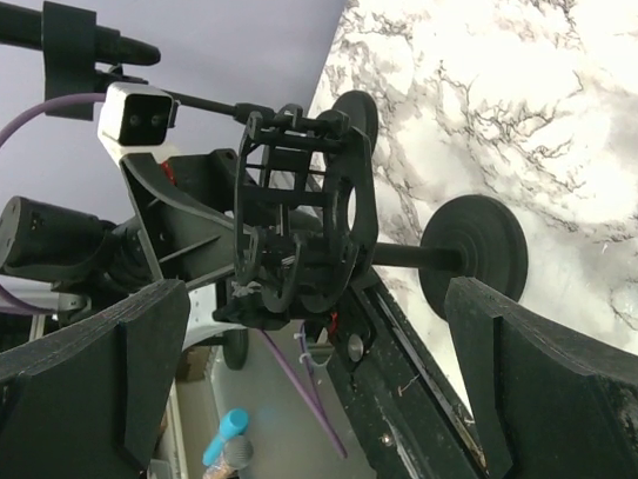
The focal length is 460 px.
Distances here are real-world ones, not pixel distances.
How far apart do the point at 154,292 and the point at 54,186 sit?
655 millimetres

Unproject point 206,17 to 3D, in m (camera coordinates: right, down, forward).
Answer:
(-0.150, -0.296, 0.609)

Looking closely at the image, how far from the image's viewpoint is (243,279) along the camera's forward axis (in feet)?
0.755

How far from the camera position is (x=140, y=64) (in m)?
0.433

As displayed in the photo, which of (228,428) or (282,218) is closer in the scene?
(282,218)

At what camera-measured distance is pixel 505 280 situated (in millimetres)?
335

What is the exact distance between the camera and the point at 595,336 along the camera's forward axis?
0.935 ft

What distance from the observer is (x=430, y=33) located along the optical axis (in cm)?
44.9

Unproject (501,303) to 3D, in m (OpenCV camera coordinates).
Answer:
(0.045, 0.016, 0.113)

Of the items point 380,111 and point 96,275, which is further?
point 380,111

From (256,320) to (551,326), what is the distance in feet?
1.361

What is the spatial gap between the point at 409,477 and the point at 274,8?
23.32 inches

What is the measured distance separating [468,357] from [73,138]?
671 mm

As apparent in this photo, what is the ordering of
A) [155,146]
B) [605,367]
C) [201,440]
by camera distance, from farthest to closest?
[201,440] > [155,146] > [605,367]

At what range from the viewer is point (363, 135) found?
22.4 cm

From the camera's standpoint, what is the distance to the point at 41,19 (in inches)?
15.08

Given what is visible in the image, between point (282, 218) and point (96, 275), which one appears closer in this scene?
point (282, 218)

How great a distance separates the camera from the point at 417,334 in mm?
439

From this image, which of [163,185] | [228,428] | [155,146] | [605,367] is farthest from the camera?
[228,428]

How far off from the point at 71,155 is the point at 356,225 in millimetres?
593

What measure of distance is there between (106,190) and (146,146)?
405 millimetres

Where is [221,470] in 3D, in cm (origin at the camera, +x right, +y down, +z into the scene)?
(-17.1, 40.4, 82.1)

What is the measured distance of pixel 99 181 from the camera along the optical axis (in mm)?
699
